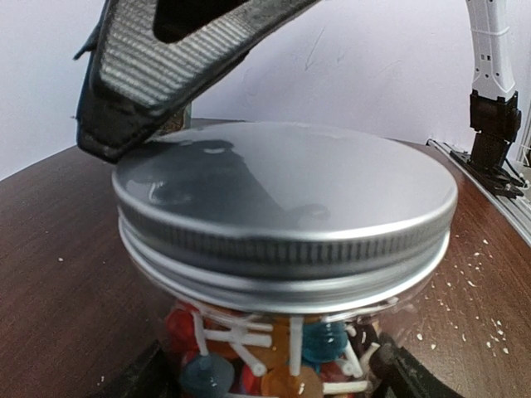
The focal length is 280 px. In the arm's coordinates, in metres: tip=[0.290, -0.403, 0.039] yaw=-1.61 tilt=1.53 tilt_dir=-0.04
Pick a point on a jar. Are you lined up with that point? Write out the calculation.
Jar: pixel (286, 245)
Going straight down, the gripper lands at: (272, 388)
Gap right in the picture ~ -0.001 m
Gap up in the picture ~ -0.024 m, ignoring height (the point only appears above the landing spot because of the viewpoint)
Picture right, in the arm's axes = (cos(yaw), sin(yaw)) = (cos(-1.61), sin(-1.61)) = (-0.039, -0.999)
Picture up, in the arm's axes = (-sin(yaw), cos(yaw)) = (0.999, -0.039)
Move = gap right * picture right + gap up * picture up = -0.001 * (-0.039, -0.999) + (-0.024) * (0.999, -0.039) = (-0.024, 0.002) m
Target = tip + move = (0.290, -0.403) + (-0.024, 0.002) = (0.266, -0.401) m
Distance to move = sqrt((-0.024)**2 + 0.002**2) = 0.024 m
Lined up (within 0.02 m)? 0.024 >= 0.02, so no
